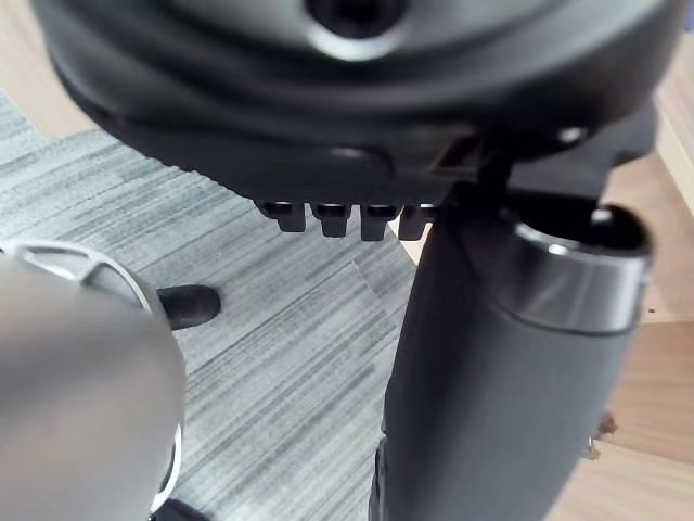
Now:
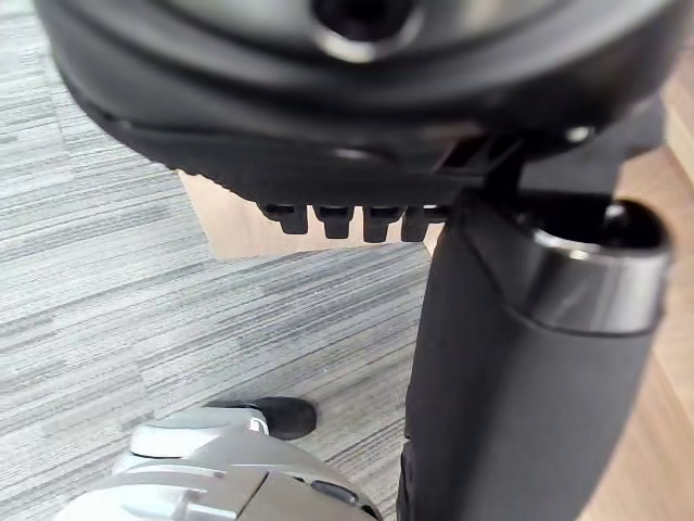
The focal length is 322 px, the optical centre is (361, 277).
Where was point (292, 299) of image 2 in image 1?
[160, 181]
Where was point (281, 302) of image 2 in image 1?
[148, 187]
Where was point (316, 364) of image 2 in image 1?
[207, 248]
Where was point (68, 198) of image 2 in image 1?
out of view
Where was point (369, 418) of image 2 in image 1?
[278, 293]
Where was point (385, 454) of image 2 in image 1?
[301, 322]
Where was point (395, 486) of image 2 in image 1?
[316, 349]
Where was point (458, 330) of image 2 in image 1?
on the gripper
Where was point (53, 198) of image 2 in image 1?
out of view
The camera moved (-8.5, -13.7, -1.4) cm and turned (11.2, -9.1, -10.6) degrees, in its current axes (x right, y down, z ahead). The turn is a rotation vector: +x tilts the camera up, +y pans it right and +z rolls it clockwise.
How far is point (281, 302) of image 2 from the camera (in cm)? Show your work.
In image 1: (148, 187)
Lens distortion: small
Corrected for the turn = (148, 187) rotated by (-11.2, 9.1, 10.6) degrees = (234, 228)
Parallax in y = 228 − 302 = -74 px
Pixels from centre = 228 − 277 = -49 px
Depth = (focal length × move down − pixels from centre × move ahead) / parallax = (322 × (-13.7) − (-49) × (-1.4)) / (-74) = (-4411.4 − 68.6) / (-74) = -4480 / (-74) = 60.5 cm
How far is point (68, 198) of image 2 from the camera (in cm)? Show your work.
In image 1: out of view, so can't triangulate
Depth ≈ 57.1 cm
